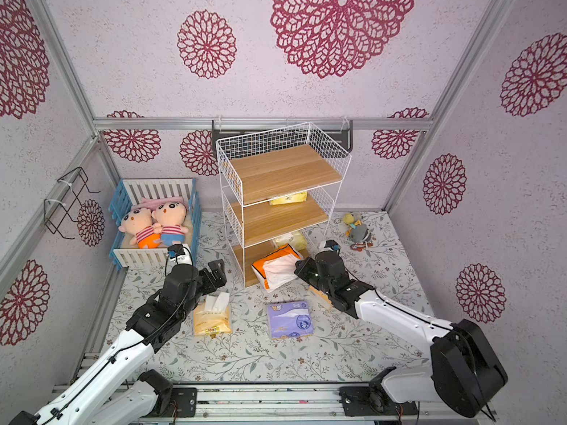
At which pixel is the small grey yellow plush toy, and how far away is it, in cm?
(358, 232), 108.6 cm
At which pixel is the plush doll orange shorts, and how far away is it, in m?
(139, 223), 1.020 m
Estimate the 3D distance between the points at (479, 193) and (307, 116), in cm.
57.9
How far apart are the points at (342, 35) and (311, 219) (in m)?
0.530
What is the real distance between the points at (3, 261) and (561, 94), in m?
1.290
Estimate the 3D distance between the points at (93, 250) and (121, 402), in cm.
60.0
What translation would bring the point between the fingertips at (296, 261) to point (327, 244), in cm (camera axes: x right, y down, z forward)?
7.8, -5.9, -8.2
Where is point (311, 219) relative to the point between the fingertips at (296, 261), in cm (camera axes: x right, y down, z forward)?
4.5, -13.9, -1.6
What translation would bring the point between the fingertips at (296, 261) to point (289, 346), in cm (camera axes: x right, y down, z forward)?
-2.7, 26.8, -2.3
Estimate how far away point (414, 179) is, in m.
1.098
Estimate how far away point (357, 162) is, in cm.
110.7
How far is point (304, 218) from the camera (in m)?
0.867
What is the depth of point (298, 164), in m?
0.790
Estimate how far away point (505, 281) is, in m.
0.719
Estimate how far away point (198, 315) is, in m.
0.871
